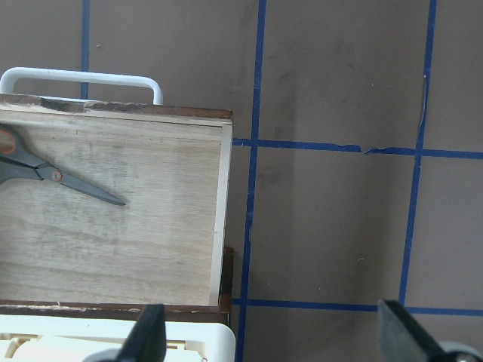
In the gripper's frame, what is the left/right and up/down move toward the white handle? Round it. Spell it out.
twenty-four centimetres to the left and fifteen centimetres up
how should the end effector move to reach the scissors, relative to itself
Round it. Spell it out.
twenty-six centimetres to the left, five centimetres up and twenty-three centimetres forward
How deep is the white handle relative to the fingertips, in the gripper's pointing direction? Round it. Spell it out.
twenty-one centimetres
